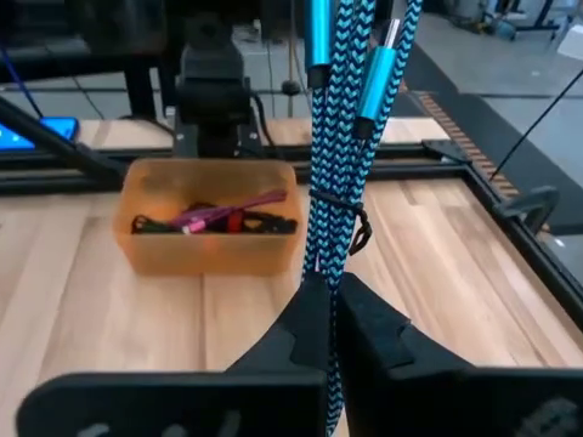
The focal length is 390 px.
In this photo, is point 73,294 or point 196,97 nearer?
point 73,294

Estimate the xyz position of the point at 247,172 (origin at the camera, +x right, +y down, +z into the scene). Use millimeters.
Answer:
(-53, -55, 479)

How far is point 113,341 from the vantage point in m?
0.356

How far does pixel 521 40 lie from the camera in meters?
3.993

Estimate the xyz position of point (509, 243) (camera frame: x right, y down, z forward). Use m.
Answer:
(0.281, 0.032, 0.502)

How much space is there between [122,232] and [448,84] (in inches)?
122.53

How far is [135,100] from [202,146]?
0.355 m

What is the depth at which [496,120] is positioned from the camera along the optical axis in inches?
102.94

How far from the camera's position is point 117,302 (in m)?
0.386

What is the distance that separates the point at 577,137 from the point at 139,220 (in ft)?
9.880

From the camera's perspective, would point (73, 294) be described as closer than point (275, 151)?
Yes

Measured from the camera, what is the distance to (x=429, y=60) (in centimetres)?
335.1

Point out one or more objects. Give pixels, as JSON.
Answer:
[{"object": "orange bin", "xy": [204, 227]}, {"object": "maroon cable", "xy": [227, 211]}, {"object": "teal-blue braided USB-C cable", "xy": [337, 158]}]

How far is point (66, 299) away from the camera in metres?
0.383

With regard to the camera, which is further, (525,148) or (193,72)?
(525,148)

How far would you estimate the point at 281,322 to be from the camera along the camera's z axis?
0.245 feet

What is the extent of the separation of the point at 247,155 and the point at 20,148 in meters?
0.304

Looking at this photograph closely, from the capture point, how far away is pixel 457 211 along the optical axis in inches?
21.26
